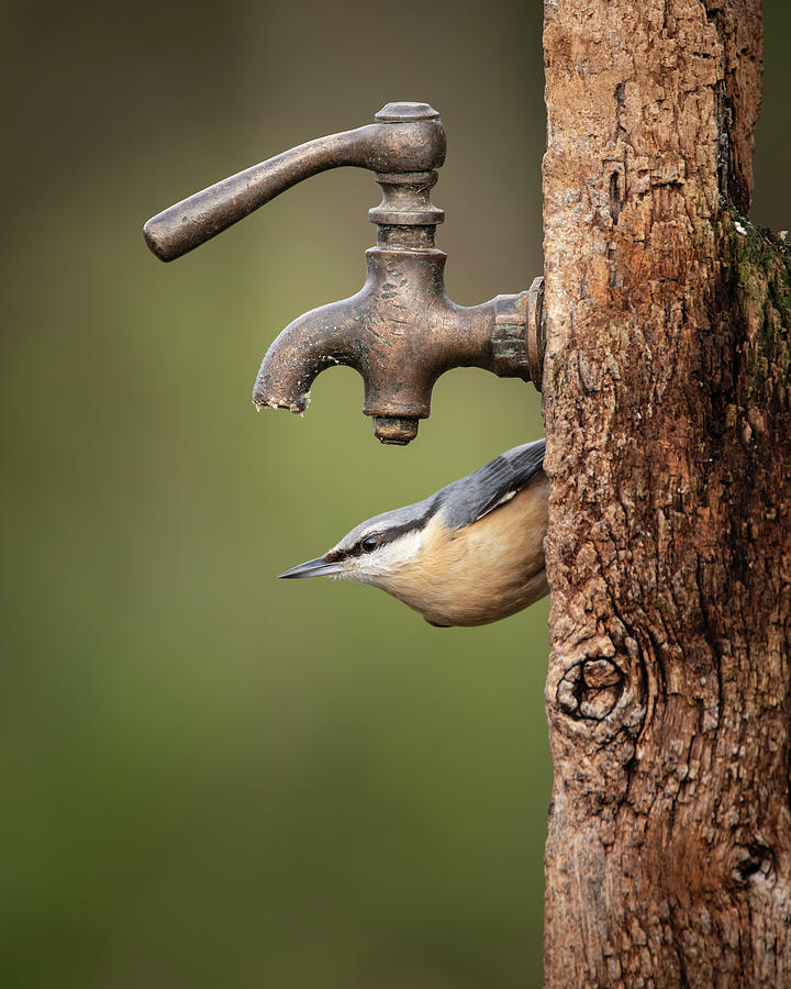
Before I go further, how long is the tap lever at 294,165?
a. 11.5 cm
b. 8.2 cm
b.

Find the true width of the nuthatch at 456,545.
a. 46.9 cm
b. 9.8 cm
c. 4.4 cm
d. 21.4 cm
c.

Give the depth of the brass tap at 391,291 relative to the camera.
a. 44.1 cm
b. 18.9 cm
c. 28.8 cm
a.

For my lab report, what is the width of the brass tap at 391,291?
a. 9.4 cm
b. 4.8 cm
a.

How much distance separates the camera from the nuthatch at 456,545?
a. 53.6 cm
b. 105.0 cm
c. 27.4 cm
a.

